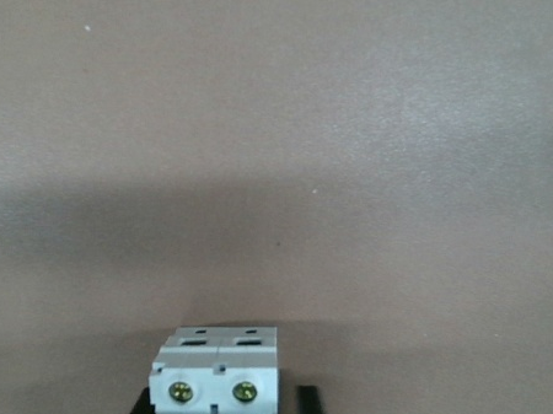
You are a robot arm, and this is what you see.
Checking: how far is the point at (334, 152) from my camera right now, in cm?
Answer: 16.7 centimeters
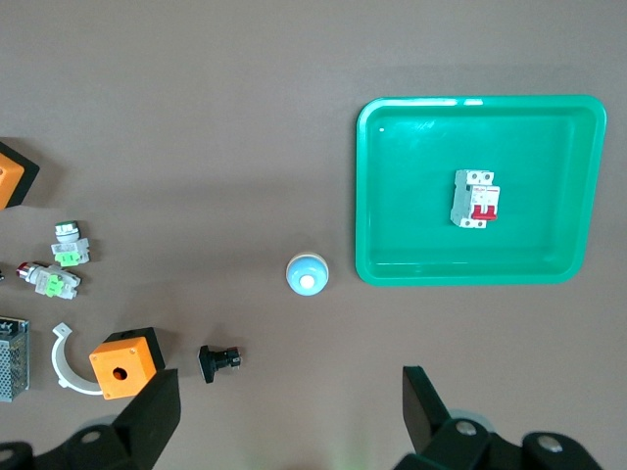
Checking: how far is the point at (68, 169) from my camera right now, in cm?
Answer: 55.0 centimeters
